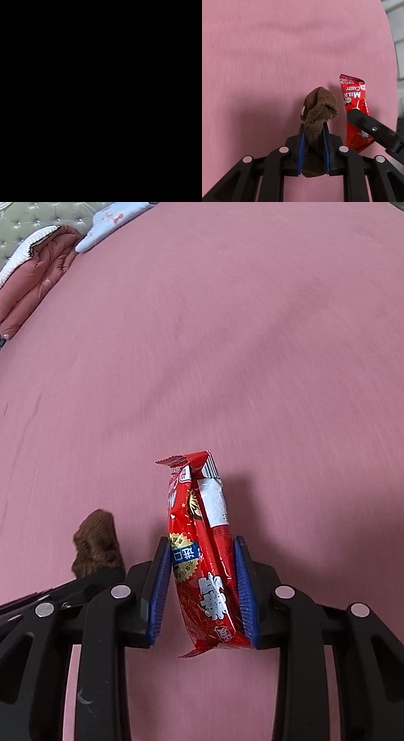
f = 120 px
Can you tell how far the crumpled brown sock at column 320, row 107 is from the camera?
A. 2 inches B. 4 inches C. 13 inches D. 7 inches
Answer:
B
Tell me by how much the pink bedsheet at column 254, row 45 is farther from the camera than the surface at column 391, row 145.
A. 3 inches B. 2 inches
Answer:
B
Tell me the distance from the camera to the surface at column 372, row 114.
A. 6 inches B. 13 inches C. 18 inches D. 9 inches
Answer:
D
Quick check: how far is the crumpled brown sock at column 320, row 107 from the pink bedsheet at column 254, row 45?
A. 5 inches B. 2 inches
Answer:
A
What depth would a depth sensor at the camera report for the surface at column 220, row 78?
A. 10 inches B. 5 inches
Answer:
B
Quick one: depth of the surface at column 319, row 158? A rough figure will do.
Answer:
4 inches
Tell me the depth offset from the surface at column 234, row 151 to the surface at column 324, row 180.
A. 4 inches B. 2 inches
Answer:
B
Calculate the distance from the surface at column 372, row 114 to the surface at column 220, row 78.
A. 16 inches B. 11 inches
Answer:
B
